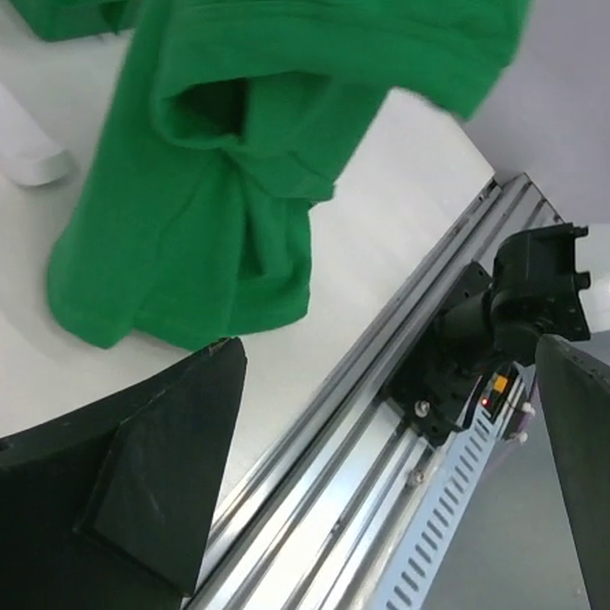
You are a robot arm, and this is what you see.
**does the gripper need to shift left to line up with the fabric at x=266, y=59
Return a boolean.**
true

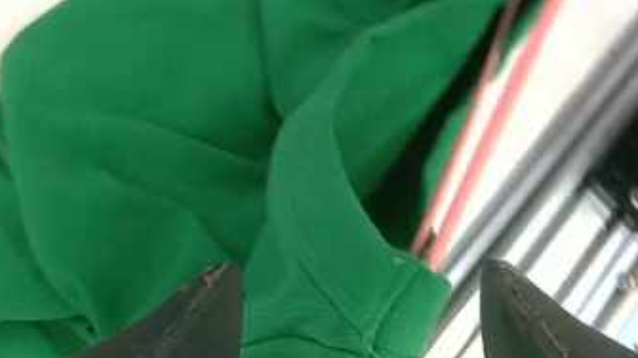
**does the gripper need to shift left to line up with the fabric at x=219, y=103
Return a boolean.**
true

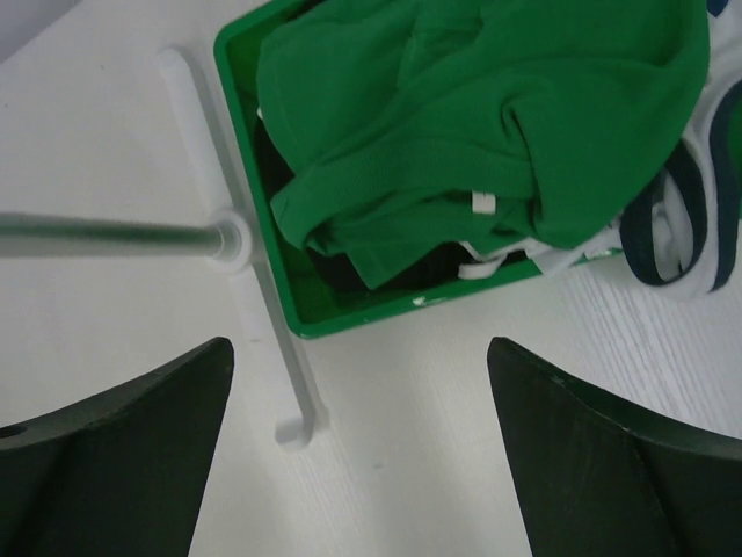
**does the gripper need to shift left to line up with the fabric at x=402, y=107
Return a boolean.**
false

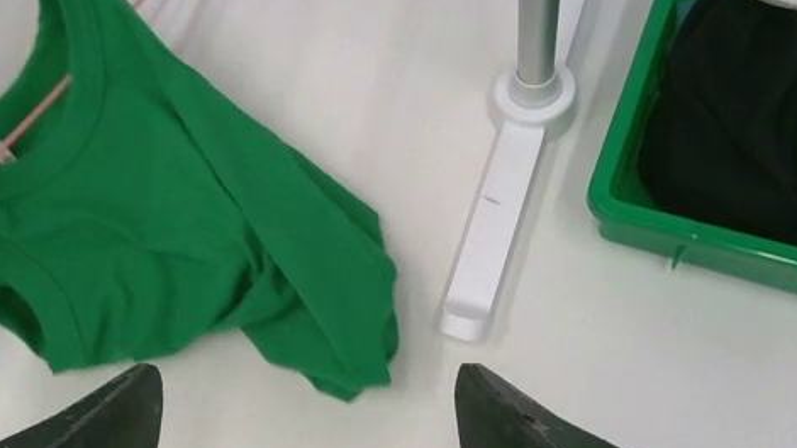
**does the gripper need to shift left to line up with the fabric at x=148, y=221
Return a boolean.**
true

